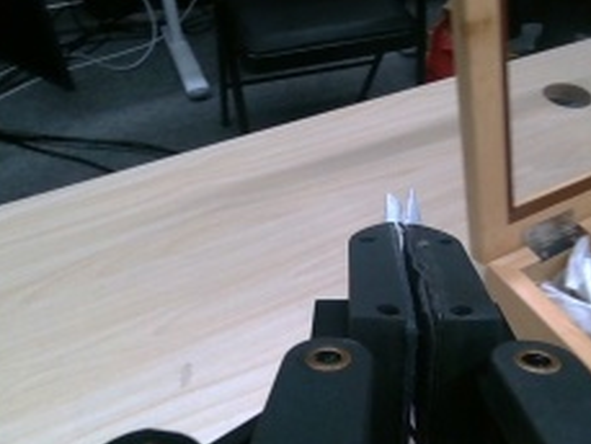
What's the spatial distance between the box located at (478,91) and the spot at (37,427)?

Approx. 29.9 cm

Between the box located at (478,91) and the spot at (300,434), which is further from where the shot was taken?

The box located at (478,91)

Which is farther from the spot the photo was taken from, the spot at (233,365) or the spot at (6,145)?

The spot at (6,145)

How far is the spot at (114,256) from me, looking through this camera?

Approx. 42.3 cm

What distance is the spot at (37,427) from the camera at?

Approx. 32.5 cm

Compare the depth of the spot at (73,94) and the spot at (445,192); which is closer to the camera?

The spot at (445,192)

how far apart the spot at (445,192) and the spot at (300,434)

Approx. 41.5 cm

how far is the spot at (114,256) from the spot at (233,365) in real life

Approx. 13.6 cm

